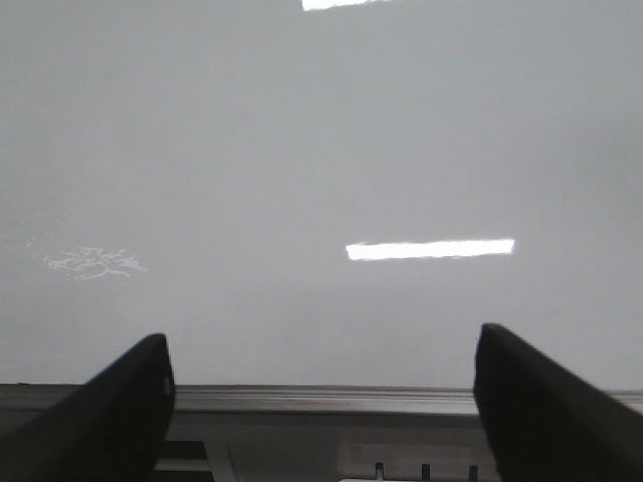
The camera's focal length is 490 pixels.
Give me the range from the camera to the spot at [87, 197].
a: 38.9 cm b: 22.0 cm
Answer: a
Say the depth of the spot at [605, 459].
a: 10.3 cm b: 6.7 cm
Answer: b
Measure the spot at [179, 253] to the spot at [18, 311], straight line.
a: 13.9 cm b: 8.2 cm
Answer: a
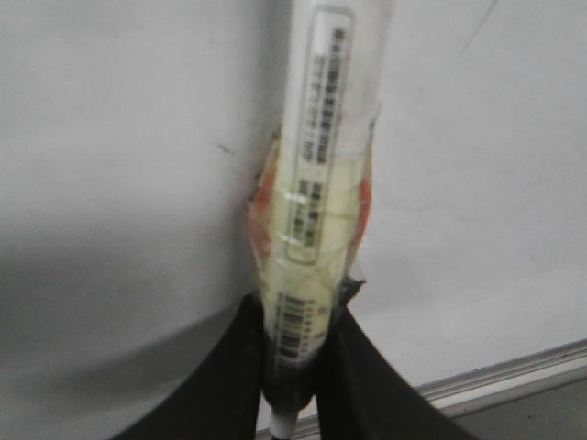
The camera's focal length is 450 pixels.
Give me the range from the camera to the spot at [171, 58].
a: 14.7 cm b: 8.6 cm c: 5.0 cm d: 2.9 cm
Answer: b
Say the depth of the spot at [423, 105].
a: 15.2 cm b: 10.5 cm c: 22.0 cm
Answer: b
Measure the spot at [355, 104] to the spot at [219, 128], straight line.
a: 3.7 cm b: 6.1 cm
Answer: a
